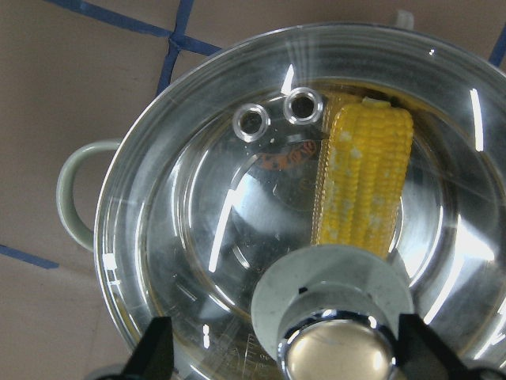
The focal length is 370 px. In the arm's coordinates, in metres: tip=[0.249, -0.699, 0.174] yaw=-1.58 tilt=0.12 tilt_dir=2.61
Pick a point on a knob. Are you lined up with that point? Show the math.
Knob: at (332, 317)
Spot straight below the gripper: (281, 322)
Gap right in the image: about 0.019 m
Gap up in the image: about 0.014 m
Image right, in the arm's axes = (cos(yaw), sin(yaw)) = (cos(-1.58), sin(-1.58)) = (-0.009, -1.000)
Image up, in the arm's axes = (-sin(yaw), cos(yaw)) = (1.000, -0.009)
Move = gap right * image right + gap up * image up = 0.019 * (-0.009, -1.000) + 0.014 * (1.000, -0.009) = (0.014, -0.019) m
Target = tip + move = (0.249, -0.699) + (0.014, -0.019) = (0.263, -0.718) m
Length of the move = sqrt(0.014^2 + (-0.019)^2) = 0.024 m
Lined up (within 0.02 m)? 0.024 >= 0.02, so no
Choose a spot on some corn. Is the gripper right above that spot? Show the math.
Corn: at (363, 181)
Spot straight below the gripper: (281, 322)
Gap right in the image: about 0.050 m
Gap up in the image: about 0.047 m
Image right, in the arm's axes = (cos(yaw), sin(yaw)) = (cos(-1.58), sin(-1.58)) = (-0.009, -1.000)
Image up, in the arm's axes = (-sin(yaw), cos(yaw)) = (1.000, -0.009)
Move = gap right * image right + gap up * image up = 0.050 * (-0.009, -1.000) + 0.047 * (1.000, -0.009) = (0.047, -0.050) m
Target = tip + move = (0.249, -0.699) + (0.047, -0.050) = (0.296, -0.749) m
Length of the move = sqrt(0.047^2 + (-0.050)^2) = 0.069 m
Lined up (within 0.02 m)? 0.069 >= 0.02, so no
